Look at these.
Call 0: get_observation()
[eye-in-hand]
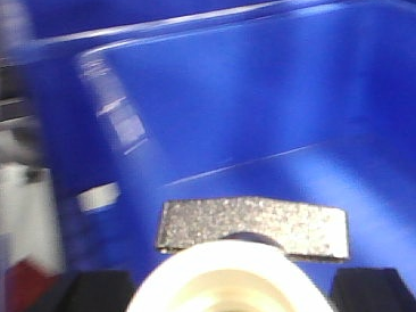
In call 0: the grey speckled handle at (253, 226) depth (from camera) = 108 millimetres.
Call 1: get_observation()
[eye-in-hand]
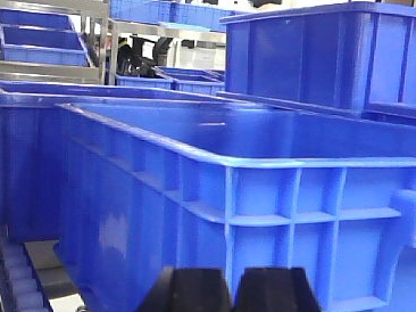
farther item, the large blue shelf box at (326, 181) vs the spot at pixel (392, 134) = The spot at pixel (392, 134).
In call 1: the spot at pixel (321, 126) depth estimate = 705 millimetres.
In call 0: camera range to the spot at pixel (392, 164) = 597 millimetres.
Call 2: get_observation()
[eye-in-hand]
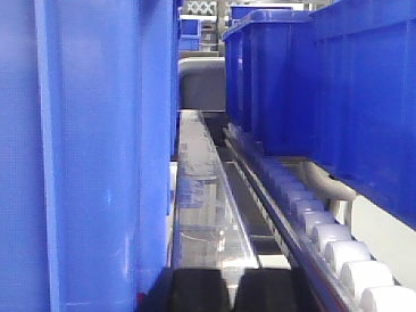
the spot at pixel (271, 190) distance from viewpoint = 570 millimetres.
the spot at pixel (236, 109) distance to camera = 944 millimetres.
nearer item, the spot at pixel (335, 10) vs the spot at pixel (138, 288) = The spot at pixel (138, 288).
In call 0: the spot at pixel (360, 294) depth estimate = 96 millimetres.
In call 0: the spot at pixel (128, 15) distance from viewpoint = 955 millimetres.
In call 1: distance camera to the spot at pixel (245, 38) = 1157 millimetres.
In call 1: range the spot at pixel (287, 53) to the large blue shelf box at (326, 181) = 766 millimetres.
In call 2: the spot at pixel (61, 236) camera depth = 190 millimetres.
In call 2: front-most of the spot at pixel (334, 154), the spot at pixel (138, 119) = The spot at pixel (138, 119).
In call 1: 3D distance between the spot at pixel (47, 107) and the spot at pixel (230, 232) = 408 millimetres.
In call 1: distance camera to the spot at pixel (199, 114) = 716 millimetres.
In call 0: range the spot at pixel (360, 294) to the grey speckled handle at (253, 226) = 23 millimetres.
